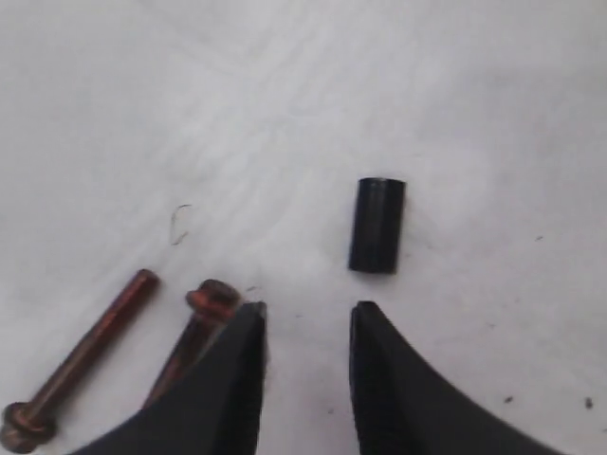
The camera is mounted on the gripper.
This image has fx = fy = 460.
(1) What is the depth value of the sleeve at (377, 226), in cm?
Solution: 16.5
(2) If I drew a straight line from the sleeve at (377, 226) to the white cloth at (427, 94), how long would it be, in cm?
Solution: 5.5
